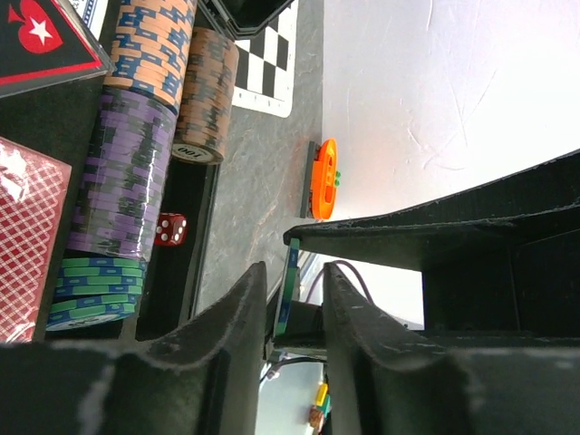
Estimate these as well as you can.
[request] Does the spot at pixel 19,323 or the spot at pixel 104,120 sit farther from the camera?
[reply] The spot at pixel 104,120
[request] depth from camera for the spot at pixel 62,214
Answer in centimeters.
[reply] Roughly 14.3 cm
[request] I want the one farther from the camera, the spot at pixel 327,83 or the spot at pixel 344,352.
[reply] The spot at pixel 327,83
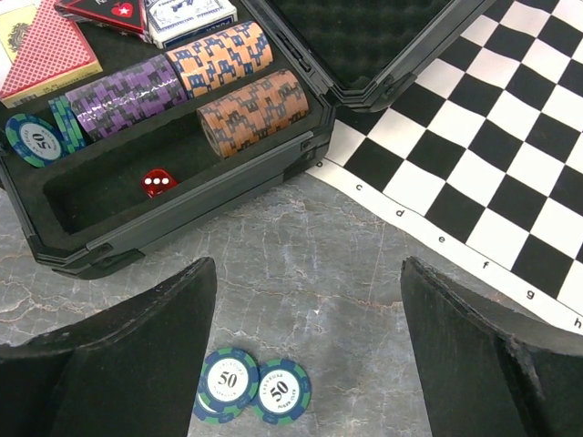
[request] Does the spot at pixel 172,38 or the spot at pixel 513,63 sit farther from the camera?
[reply] The spot at pixel 513,63
[request] depth from camera for the spot at pixel 161,76
Answer in centimeters.
[reply] Roughly 26.1 cm
[request] I want the one farther from the camera, the spot at pixel 351,260 or the spot at pixel 420,42.
[reply] The spot at pixel 351,260
